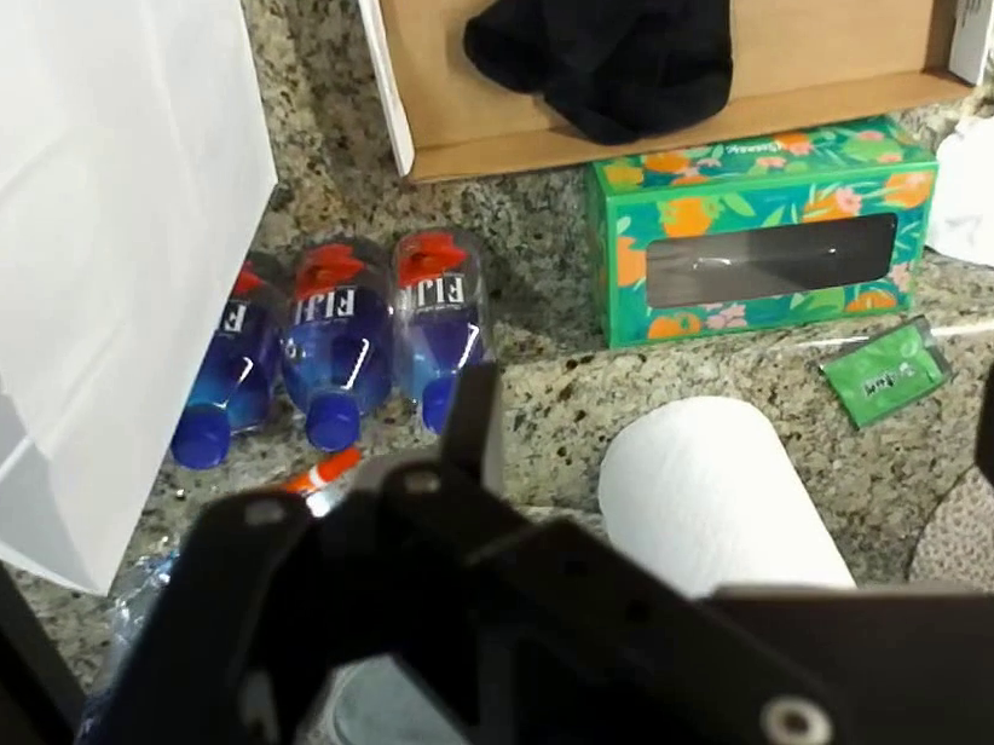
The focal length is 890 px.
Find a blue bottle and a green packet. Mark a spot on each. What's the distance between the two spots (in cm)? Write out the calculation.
Blue bottle: at (337, 362), depth ≈ 54.5 cm
Green packet: at (891, 371), depth ≈ 64.6 cm
Difference across the image ≈ 37.6 cm
Depth difference = 64.6 - 54.5 = 10.1 cm
Total distance = √(difference across the image² + depth difference²) = √(37.6² + 10.1²) = 38.9 cm
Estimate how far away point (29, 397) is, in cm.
28.9
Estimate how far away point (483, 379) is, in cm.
14.8
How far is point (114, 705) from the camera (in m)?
0.08
